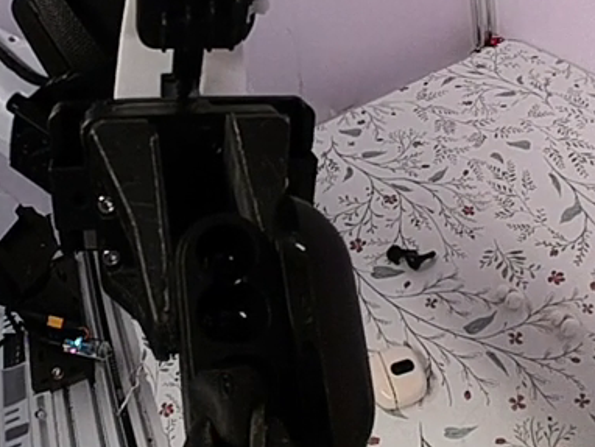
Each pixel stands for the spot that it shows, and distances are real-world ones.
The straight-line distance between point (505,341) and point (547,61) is 50.4 cm.
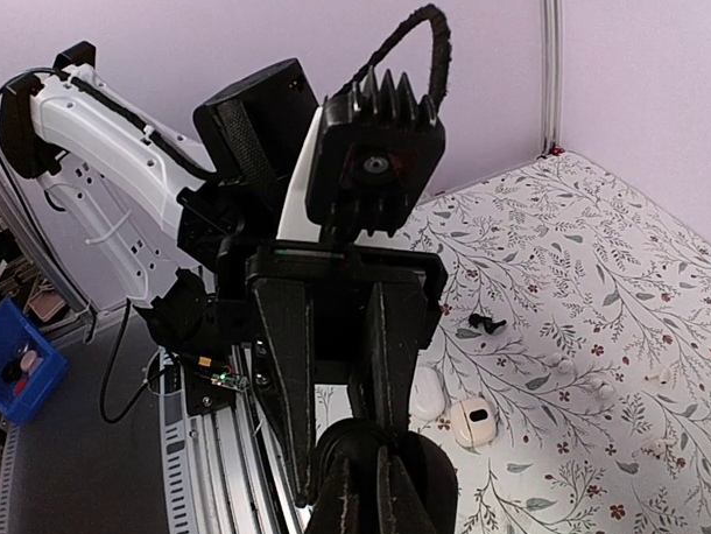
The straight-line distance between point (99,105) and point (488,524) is 50.0 cm.
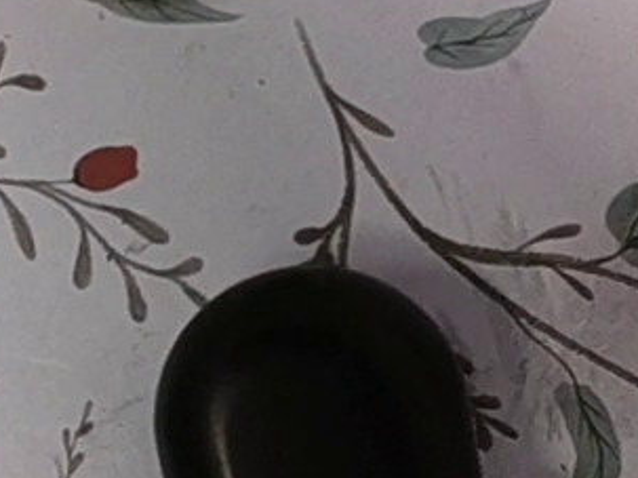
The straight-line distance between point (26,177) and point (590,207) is 9.5 cm.
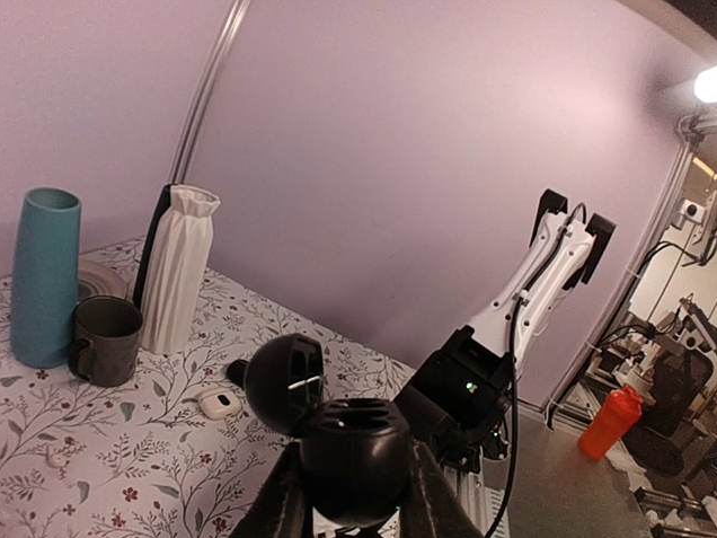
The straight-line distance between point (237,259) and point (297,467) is 84.6 cm.
